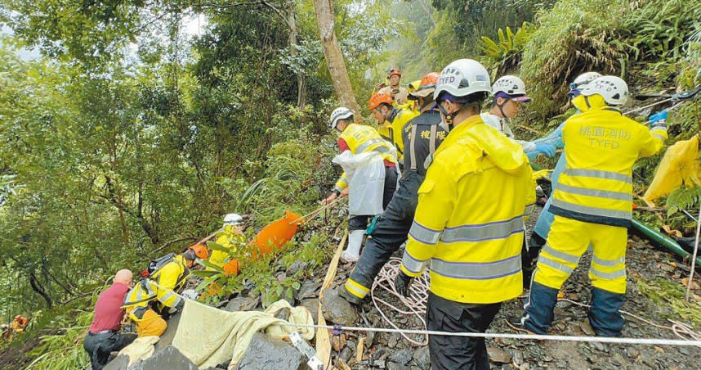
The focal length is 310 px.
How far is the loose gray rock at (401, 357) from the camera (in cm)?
231.8
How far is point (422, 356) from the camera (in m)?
2.29
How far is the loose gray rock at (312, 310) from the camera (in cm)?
287.3
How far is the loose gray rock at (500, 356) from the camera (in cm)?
225.4
